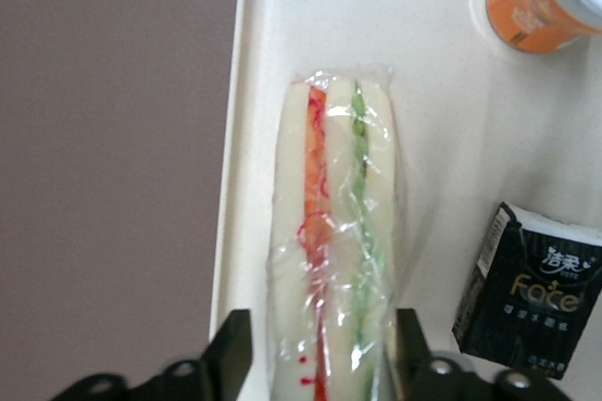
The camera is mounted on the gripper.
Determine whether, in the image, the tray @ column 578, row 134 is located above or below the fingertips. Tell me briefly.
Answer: The tray @ column 578, row 134 appears above the fingertips in the image.
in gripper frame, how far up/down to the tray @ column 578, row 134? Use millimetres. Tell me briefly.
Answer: The gripper should go 69 millimetres up.
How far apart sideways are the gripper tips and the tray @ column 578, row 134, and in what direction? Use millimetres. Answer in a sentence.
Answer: The TCP must translate sideways to align with the tray @ column 578, row 134, by 121 millimetres to the right.
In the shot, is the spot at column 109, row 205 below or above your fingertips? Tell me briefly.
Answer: The spot at column 109, row 205 appears above the fingertips in the shot.
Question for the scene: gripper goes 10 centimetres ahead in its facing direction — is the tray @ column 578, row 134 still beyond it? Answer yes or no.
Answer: No
